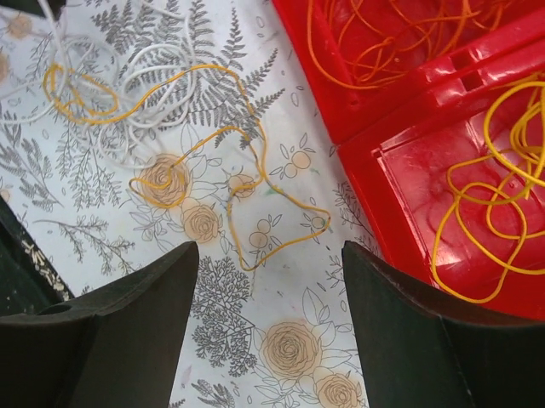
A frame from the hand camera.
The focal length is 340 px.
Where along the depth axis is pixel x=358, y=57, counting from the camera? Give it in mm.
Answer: 210 mm
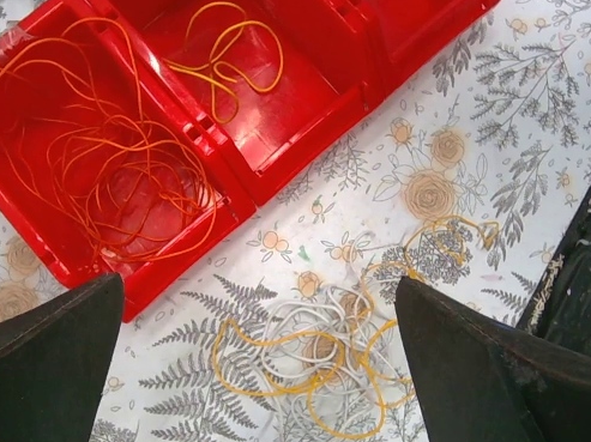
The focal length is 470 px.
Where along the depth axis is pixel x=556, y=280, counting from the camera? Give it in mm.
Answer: 382 mm
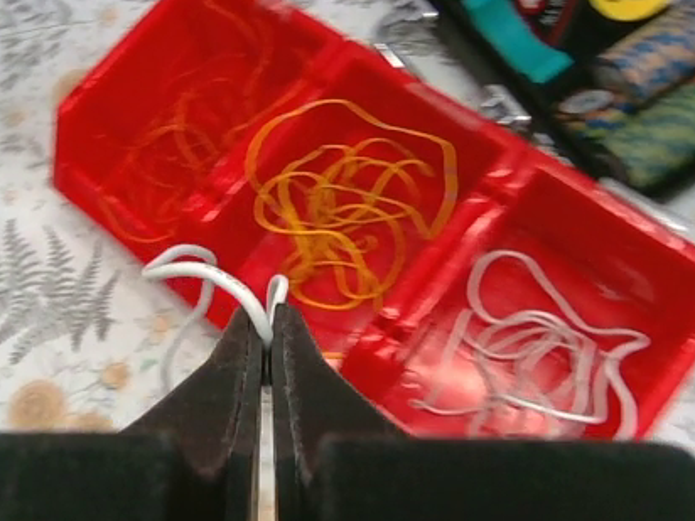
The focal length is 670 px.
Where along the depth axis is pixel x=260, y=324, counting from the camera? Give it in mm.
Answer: 127 mm
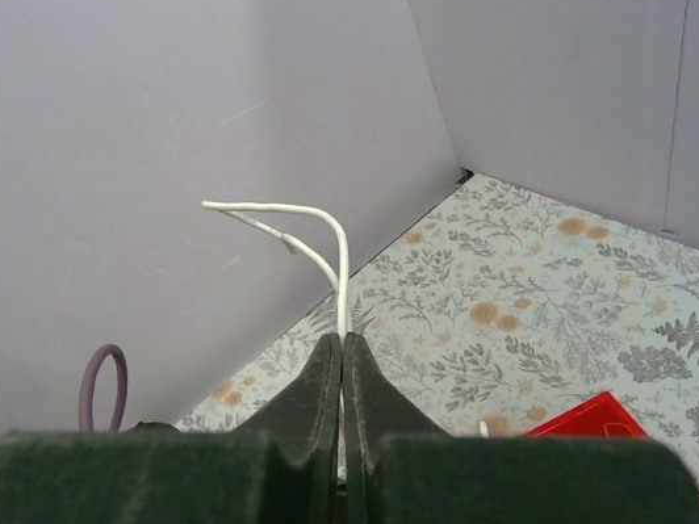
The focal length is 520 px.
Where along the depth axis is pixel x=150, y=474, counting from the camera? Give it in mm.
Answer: 32 mm
